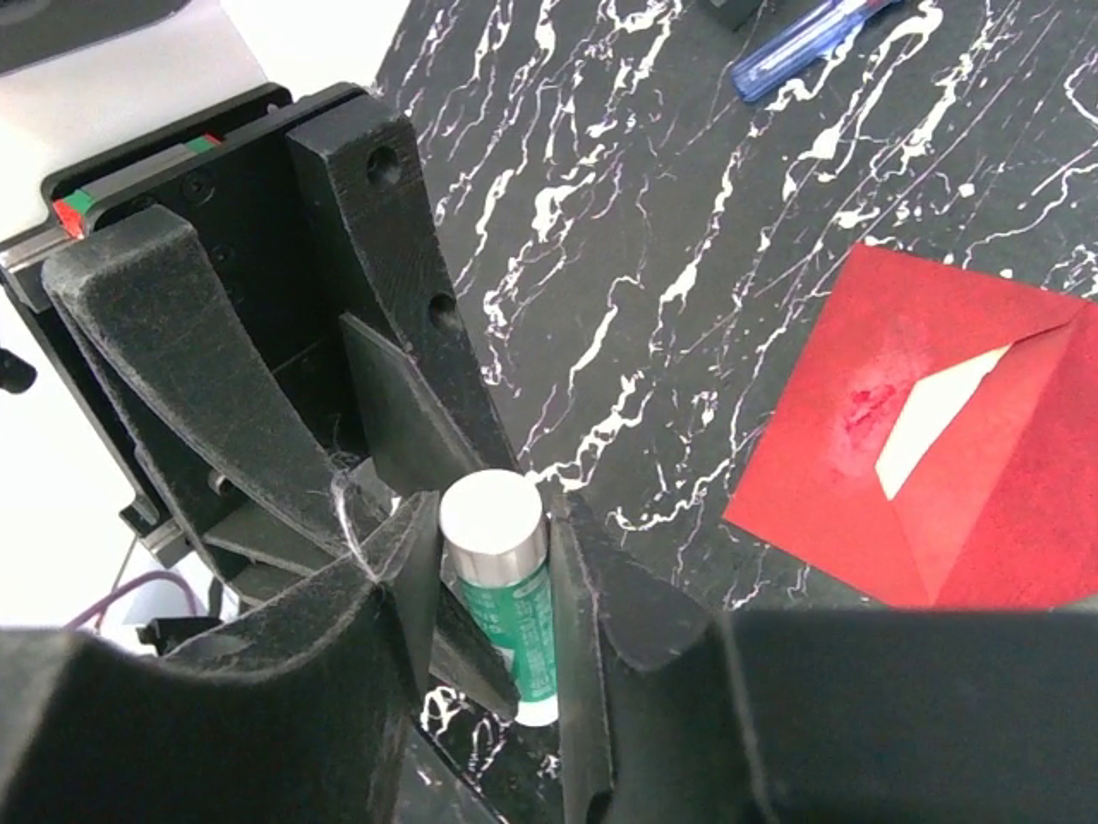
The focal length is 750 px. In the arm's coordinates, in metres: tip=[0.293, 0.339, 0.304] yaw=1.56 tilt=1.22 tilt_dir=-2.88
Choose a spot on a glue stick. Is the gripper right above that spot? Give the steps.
Glue stick: at (498, 582)
Where the gripper would land: (492, 507)
Gap right in the image ~ 0.006 m
Gap up in the image ~ -0.015 m
Image right, in the arm's axes = (cos(yaw), sin(yaw)) = (cos(1.56), sin(1.56)) = (0.011, 1.000)
Image up, in the arm's axes = (-sin(yaw), cos(yaw)) = (-1.000, 0.011)
Move = gap right * image right + gap up * image up = 0.006 * (0.011, 1.000) + (-0.015) * (-1.000, 0.011) = (0.015, 0.006) m
New position = tip + move = (0.293, 0.339) + (0.015, 0.006) = (0.308, 0.345) m
Distance to move = sqrt(0.015**2 + 0.006**2) = 0.016 m
Lined up (within 0.02 m)? 0.016 < 0.02, so yes
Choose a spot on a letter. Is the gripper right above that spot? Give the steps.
Letter: at (937, 418)
Where the gripper would land: (492, 507)
Gap right in the image ~ 0.049 m
Gap up in the image ~ 0.070 m
Image right, in the arm's axes = (cos(yaw), sin(yaw)) = (cos(1.56), sin(1.56)) = (0.011, 1.000)
Image up, in the arm's axes = (-sin(yaw), cos(yaw)) = (-1.000, 0.011)
Move = gap right * image right + gap up * image up = 0.049 * (0.011, 1.000) + 0.070 * (-1.000, 0.011) = (-0.069, 0.050) m
New position = tip + move = (0.293, 0.339) + (-0.069, 0.050) = (0.224, 0.389) m
Distance to move = sqrt((-0.069)**2 + 0.050**2) = 0.085 m
Lined up (within 0.02 m)? 0.085 >= 0.02, so no
